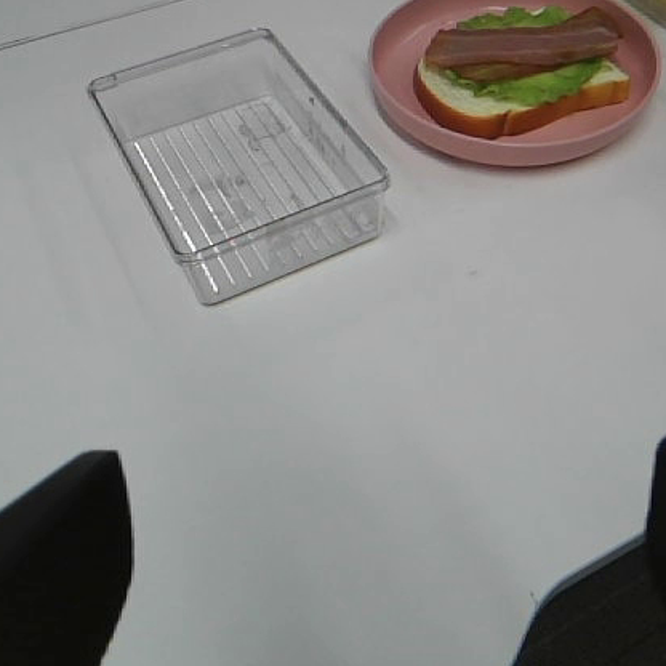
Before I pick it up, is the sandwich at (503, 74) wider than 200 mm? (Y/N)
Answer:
N
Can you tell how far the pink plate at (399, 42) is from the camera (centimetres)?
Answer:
~61.7 cm
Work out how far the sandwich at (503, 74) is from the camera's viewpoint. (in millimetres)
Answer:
~553 mm
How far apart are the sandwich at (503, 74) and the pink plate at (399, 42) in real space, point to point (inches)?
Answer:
~4.1 in
